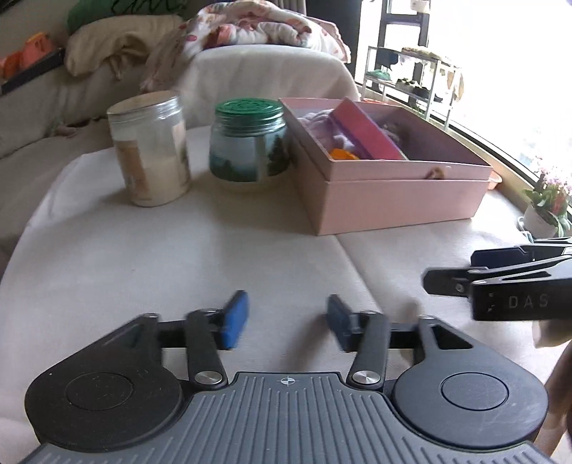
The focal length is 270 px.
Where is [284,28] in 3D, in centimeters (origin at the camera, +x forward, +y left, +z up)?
(43.2, 0.6, 43.2)

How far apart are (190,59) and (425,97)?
1.952m

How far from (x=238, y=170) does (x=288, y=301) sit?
130 millimetres

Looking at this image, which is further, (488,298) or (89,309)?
(89,309)

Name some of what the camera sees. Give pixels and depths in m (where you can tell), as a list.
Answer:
- potted flower (547, 203)
- pink cardboard box (404, 199): 0.213 m
- green-lidded painted jar (248, 142): 0.225 m

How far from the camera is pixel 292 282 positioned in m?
0.184

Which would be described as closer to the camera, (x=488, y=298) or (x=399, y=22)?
(x=488, y=298)

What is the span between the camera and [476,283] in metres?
0.120

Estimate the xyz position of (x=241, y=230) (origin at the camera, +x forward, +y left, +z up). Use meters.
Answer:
(0.221, 0.038, 0.004)

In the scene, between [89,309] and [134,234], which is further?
[134,234]

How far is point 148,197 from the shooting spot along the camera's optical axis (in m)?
0.234

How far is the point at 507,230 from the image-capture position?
0.249 meters

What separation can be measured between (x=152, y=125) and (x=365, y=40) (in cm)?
337.7

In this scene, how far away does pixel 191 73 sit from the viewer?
31.6 centimetres

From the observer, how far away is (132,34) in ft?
1.857

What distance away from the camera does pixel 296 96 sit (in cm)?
39.0

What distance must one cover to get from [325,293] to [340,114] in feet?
0.610

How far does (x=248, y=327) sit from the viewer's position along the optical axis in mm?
157
